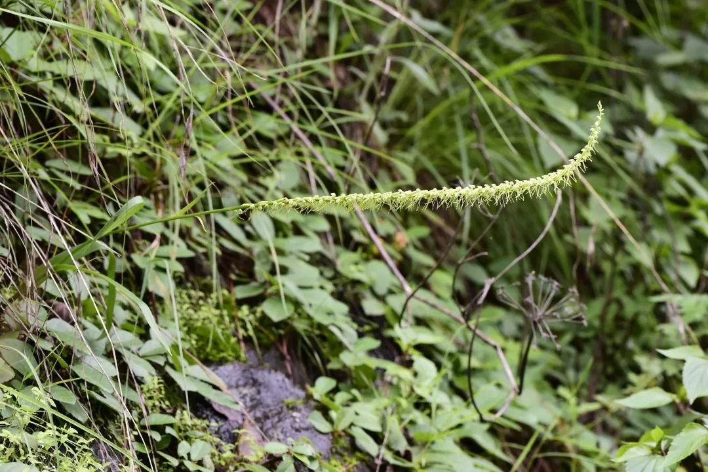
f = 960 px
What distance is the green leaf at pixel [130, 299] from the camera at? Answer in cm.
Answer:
70.1 centimetres, roughly.
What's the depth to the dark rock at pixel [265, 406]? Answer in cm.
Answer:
I'd estimate 83.2 centimetres.
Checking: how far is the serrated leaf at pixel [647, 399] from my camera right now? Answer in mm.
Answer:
Its depth is about 817 millimetres.
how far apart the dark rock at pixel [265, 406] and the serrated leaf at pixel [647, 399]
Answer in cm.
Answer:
Close to 32.8 centimetres.
